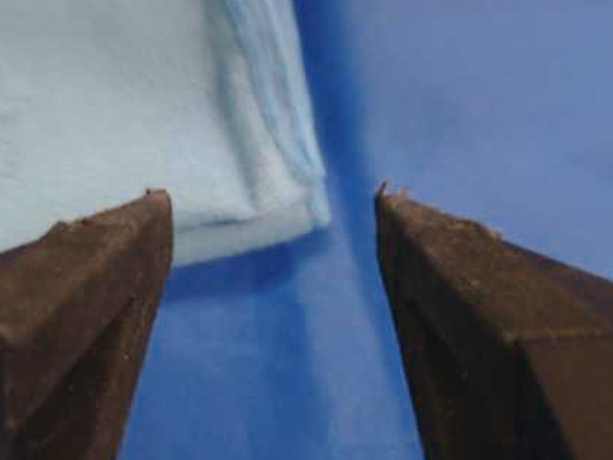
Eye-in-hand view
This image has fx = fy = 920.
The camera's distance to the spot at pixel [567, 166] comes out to twenty-eight centimetres.
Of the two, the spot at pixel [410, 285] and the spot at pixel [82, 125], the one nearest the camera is the spot at pixel [410, 285].
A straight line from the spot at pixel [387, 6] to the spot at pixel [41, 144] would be twelve centimetres long.
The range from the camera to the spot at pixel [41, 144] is twenty-six centimetres.
